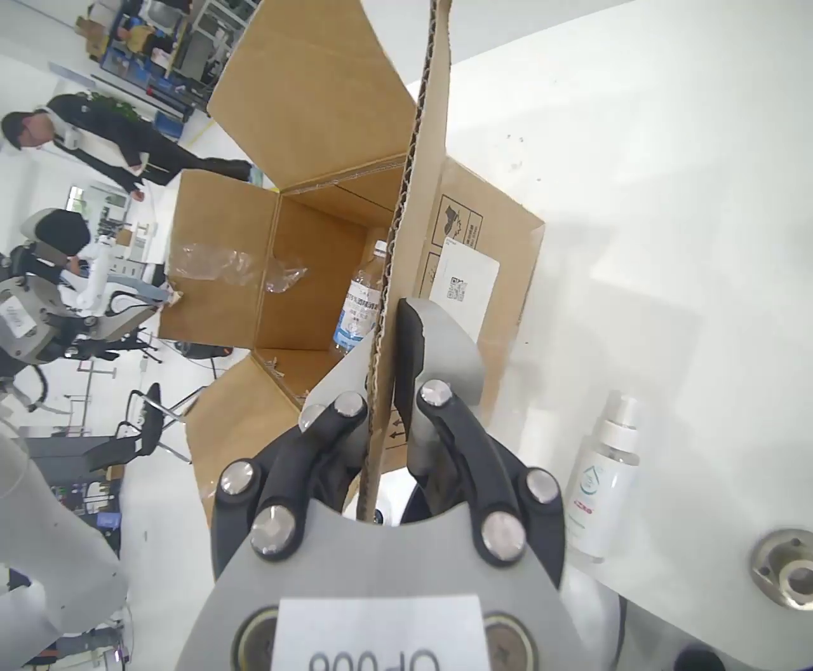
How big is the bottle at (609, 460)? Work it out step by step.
True size ≈ 13.4 cm
Opposite edges: (578, 550), (631, 397)
Apparent size = √((631 − 578)² + (550 − 397)²) = 162 px
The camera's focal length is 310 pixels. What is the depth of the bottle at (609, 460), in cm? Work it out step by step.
Depth = focal length × true size ÷ apparent size = 310 × 13.4 ÷ 162 = 25.6 cm
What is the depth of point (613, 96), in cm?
29.3
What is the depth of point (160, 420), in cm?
197.7
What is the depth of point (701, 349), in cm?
22.9
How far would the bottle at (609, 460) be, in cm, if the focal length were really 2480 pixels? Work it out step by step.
Depth = focal length × true size ÷ apparent size = 2480 × 13.4 ÷ 162 = 205.1 cm
